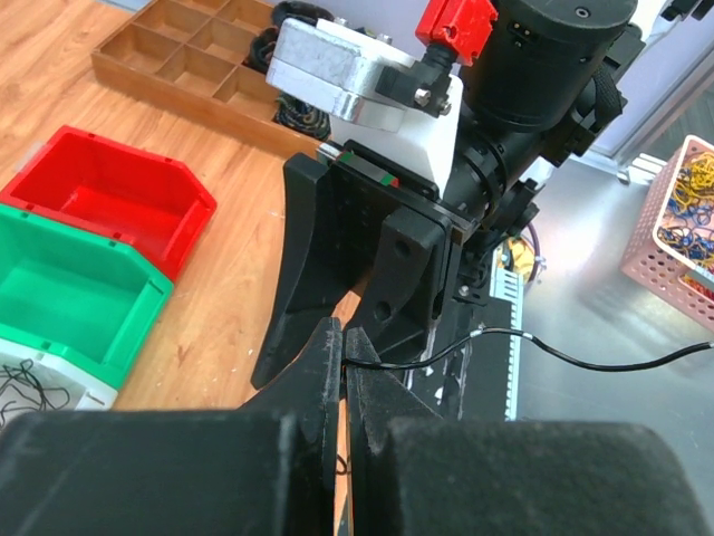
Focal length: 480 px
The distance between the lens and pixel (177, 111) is 66.6 cm.
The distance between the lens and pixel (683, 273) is 63.7 cm.
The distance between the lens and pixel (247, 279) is 56.2 cm.
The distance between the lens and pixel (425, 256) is 18.5 cm.
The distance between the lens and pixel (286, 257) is 22.8 cm.
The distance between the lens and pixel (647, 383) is 61.3 cm.
